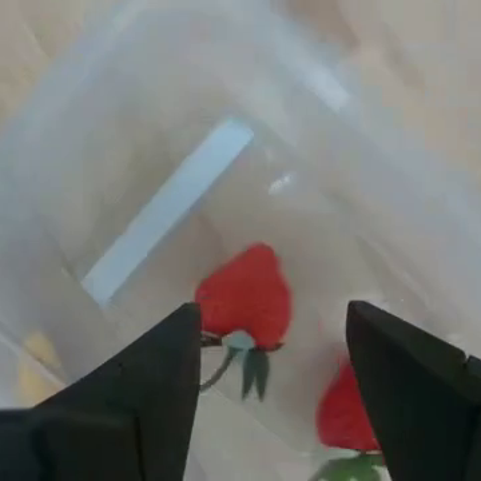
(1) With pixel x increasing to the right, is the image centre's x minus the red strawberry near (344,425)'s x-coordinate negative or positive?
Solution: negative
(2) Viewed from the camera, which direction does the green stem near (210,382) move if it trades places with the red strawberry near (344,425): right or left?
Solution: right
